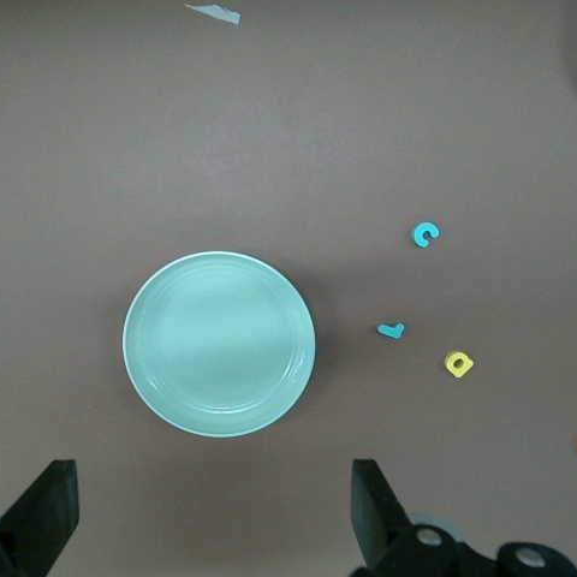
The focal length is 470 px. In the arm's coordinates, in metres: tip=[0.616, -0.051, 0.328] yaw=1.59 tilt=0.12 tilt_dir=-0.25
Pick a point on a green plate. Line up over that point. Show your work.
Green plate: at (221, 341)
Going straight down, the gripper lands at: (245, 289)
Gap right in the picture: about -0.027 m
Gap up in the picture: about -0.056 m
Picture right, in the arm's axes = (cos(yaw), sin(yaw)) = (cos(1.59), sin(1.59)) = (-0.019, 1.000)
Picture up, in the arm's axes = (-sin(yaw), cos(yaw)) = (-1.000, -0.019)
Move = gap right * picture right + gap up * picture up = -0.027 * (-0.019, 1.000) + (-0.056) * (-1.000, -0.019) = (0.057, -0.026) m
Goal = tip + move = (0.616, -0.051) + (0.057, -0.026) = (0.673, -0.077) m
Length of the move = sqrt(0.057^2 + (-0.026)^2) = 0.063 m
Lined up already (within 0.02 m)? 0.063 >= 0.02, so no
